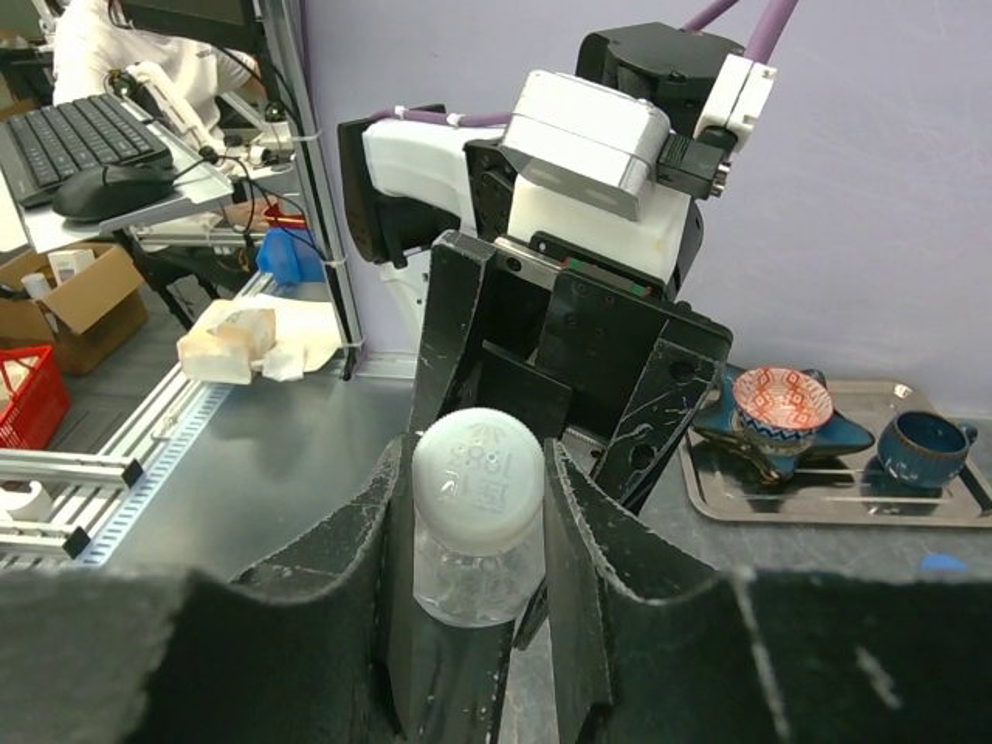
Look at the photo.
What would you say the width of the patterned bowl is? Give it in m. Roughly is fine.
My estimate is 0.11 meters.
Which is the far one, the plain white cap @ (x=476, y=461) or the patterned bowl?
The patterned bowl is the more distant one.
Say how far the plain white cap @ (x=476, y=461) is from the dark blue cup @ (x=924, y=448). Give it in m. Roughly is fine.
Close to 0.74 meters.
